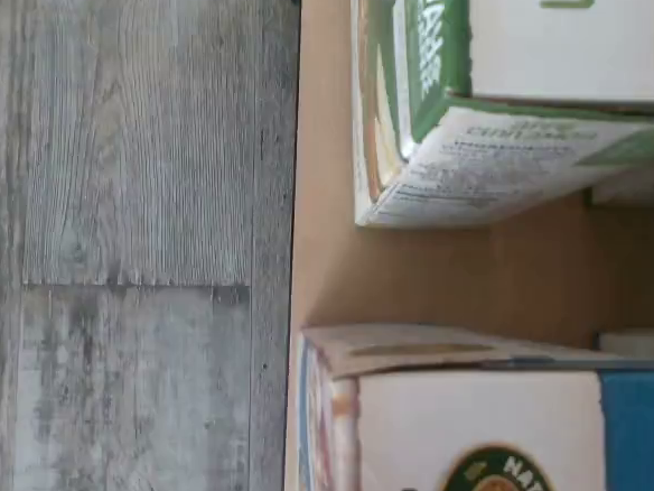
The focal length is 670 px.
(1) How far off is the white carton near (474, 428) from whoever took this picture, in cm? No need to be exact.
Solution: 11
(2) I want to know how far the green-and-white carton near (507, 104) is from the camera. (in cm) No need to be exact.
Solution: 12
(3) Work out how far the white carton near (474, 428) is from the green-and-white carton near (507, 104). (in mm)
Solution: 56
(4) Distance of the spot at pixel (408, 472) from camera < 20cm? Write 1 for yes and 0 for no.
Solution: 1
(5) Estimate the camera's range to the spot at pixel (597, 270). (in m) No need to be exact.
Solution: 0.32
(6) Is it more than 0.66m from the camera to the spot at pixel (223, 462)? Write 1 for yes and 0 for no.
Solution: 0
